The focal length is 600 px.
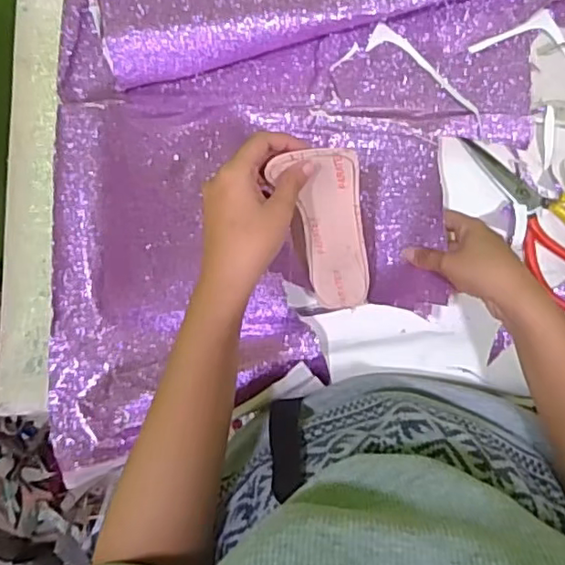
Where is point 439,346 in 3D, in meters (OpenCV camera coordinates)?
(0.147, 0.057, 0.557)

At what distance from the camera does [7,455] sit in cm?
136.2

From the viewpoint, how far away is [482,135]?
0.543 meters

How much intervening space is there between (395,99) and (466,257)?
0.594 ft

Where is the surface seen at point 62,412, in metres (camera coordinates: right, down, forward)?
(-0.199, 0.114, 0.577)

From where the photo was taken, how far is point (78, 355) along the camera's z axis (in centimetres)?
58.0

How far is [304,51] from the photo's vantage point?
572 millimetres

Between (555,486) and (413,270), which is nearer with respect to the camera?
(555,486)

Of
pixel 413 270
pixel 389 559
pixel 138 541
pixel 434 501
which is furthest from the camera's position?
pixel 413 270

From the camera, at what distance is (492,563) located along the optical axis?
10.76 inches

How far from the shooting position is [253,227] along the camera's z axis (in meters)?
0.407

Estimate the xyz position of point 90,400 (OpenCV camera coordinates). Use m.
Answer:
(-0.173, 0.104, 0.575)

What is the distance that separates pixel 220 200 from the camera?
409mm

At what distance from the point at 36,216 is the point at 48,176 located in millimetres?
40

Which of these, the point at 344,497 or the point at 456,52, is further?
the point at 456,52

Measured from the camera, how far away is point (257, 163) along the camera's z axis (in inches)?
16.44

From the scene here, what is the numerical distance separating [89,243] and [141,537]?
11.32 inches

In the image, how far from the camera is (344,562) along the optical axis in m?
0.278

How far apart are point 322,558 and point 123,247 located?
1.229 ft

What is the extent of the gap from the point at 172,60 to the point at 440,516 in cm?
44.1

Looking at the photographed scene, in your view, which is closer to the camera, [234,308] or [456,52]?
[234,308]

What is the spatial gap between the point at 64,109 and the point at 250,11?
0.204 m

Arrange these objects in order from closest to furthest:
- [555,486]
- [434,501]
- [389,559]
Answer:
[389,559] → [434,501] → [555,486]
